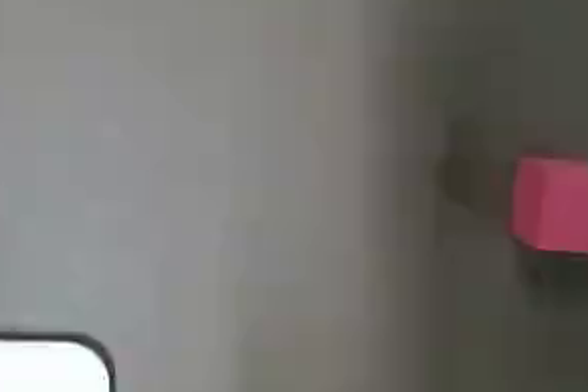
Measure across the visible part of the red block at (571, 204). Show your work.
Real size ≈ 6.5 cm
Opposite edges: (567, 250), (575, 160)
Size in pixels = √((575 - 567)² + (250 - 160)²) = 90 px
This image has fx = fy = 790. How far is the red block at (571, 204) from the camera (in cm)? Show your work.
Distance = focal length × real size / size in pixels = 790 × 6.5 / 90 = 57.1 cm
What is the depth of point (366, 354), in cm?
64.7
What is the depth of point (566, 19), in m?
0.595
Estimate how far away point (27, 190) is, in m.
0.630
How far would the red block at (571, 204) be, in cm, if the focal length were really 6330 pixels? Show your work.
Distance = focal length × real size / size in pixels = 6330 × 6.5 / 90 = 457.2 cm
